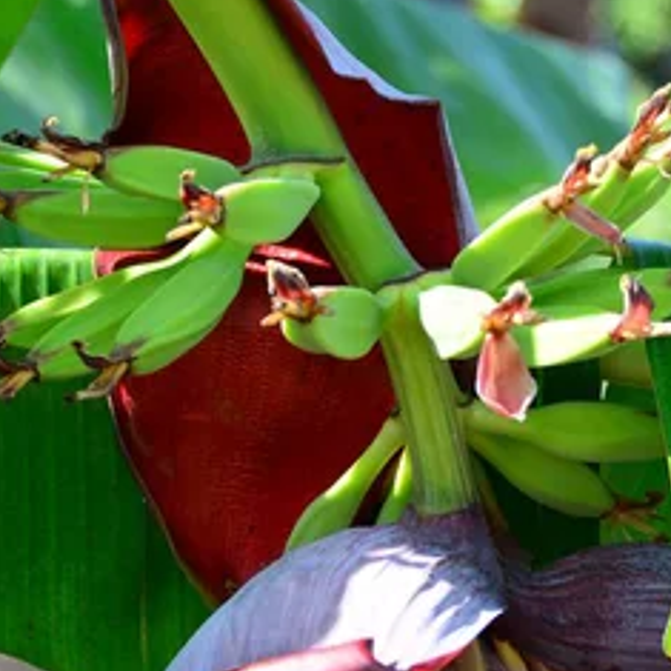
Query: Looking at this photo, what's the depth of the green banana located at (575, 429)?
Result: about 1.175 metres
Query: Quick one: is the green banana located at (575, 429) under 0.01 metres wide?
Result: no
